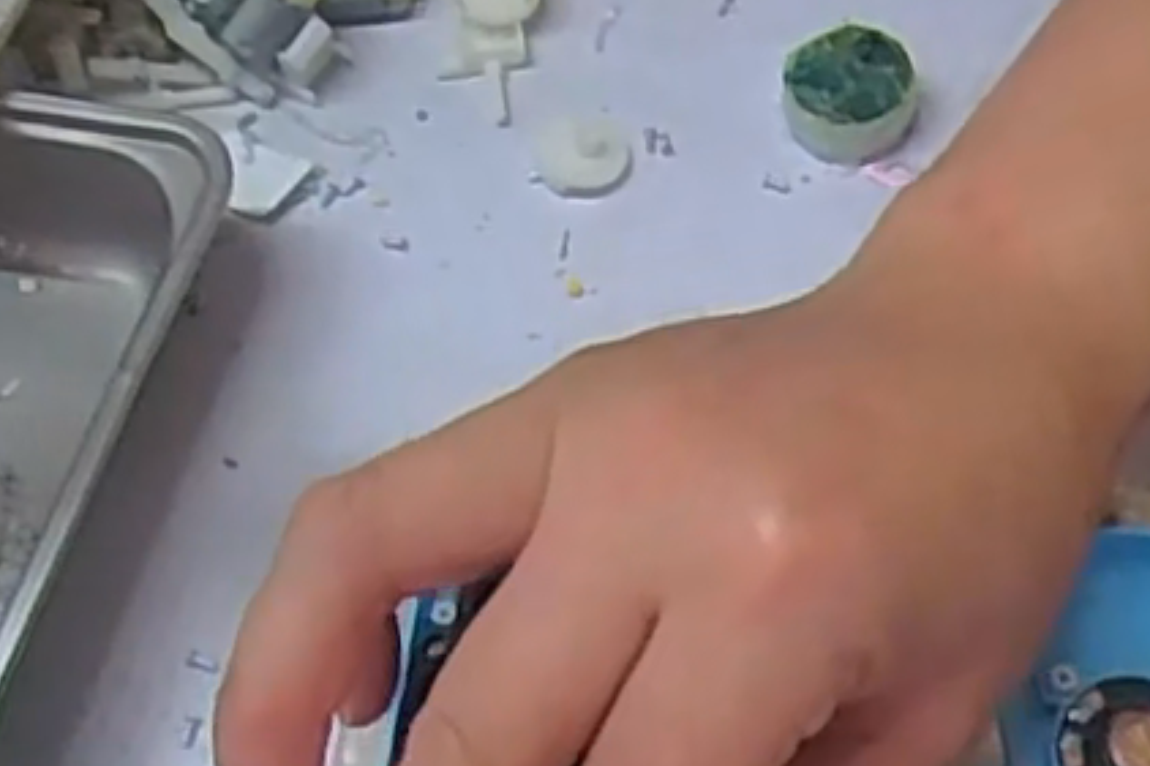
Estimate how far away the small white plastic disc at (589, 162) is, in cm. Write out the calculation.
Opposite edges: (533, 157), (633, 157)
Real size ≈ 2.6 cm
Size in the image = 633 − 533 = 100 px
Focal length ≈ 1540 px
Depth = focal length × real size ÷ size in the image = 1540 × 2.6 ÷ 100 = 40.0 cm
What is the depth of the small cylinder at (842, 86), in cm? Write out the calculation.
Opposite edges: (849, 22), (849, 167)
Real size ≈ 3.7 cm
Size in the image = 167 − 22 = 145 px
Depth = focal length × real size ÷ size in the image = 1540 × 3.7 ÷ 145 = 39.3 cm
